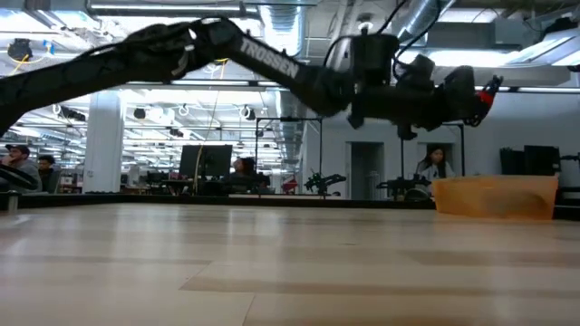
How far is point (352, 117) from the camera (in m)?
0.456
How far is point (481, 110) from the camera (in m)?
0.483
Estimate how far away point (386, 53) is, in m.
0.455
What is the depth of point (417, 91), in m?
0.455
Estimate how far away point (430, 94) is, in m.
0.456
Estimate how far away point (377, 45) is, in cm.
45.5
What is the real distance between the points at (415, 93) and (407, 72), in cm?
6.9
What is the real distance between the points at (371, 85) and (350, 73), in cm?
4.2
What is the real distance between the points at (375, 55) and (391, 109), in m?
0.086
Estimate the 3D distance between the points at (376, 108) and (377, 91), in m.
0.024
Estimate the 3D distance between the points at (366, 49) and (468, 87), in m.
0.157
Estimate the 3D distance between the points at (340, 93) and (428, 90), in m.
0.149
